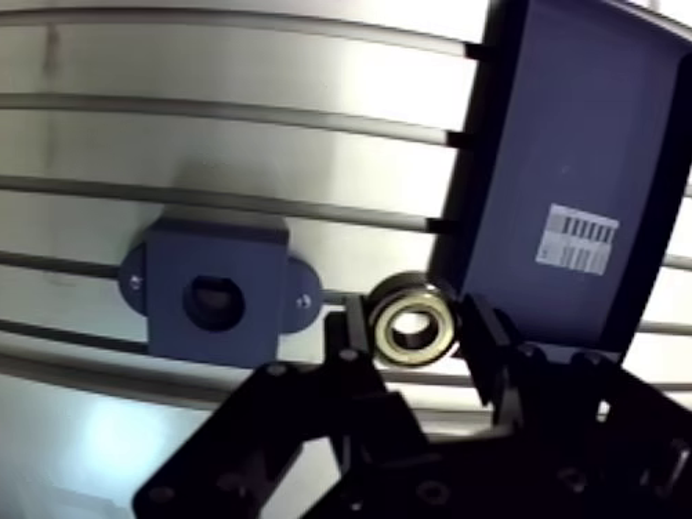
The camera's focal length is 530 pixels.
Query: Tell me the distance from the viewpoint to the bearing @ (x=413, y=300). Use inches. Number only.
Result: 6.7
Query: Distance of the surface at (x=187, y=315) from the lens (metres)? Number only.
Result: 0.279
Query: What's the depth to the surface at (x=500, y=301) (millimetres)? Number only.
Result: 307
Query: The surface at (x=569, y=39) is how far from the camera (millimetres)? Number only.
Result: 257
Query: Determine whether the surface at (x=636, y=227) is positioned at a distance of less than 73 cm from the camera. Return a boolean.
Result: True
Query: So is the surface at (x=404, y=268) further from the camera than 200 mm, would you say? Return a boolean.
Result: True
